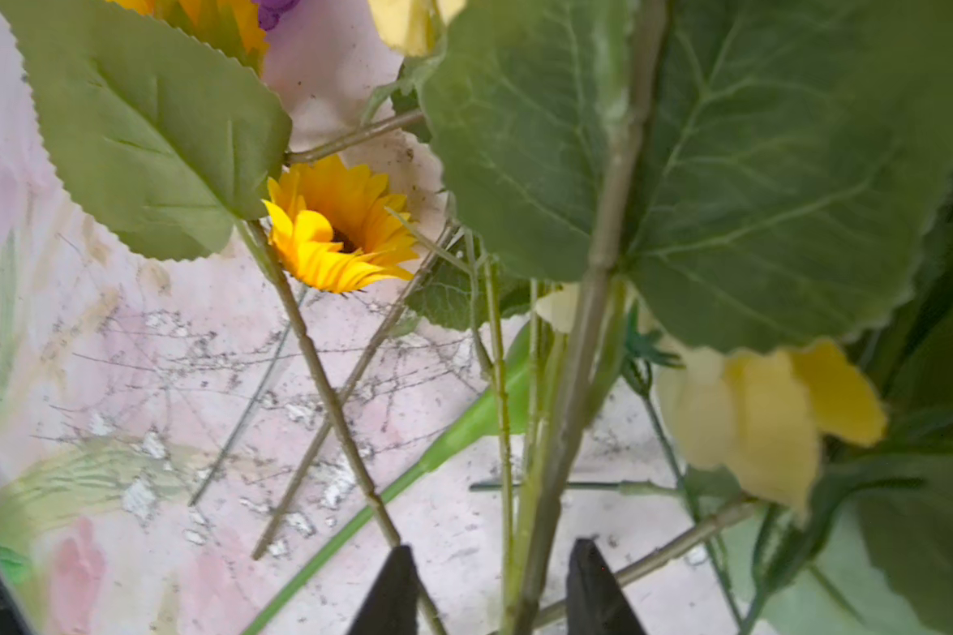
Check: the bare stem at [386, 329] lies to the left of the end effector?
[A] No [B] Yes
B
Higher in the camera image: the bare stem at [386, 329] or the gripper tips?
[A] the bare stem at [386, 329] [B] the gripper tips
A
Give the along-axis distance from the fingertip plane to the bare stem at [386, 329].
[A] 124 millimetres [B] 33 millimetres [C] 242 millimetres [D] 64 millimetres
A
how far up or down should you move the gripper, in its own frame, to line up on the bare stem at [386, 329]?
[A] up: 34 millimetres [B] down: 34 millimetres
B
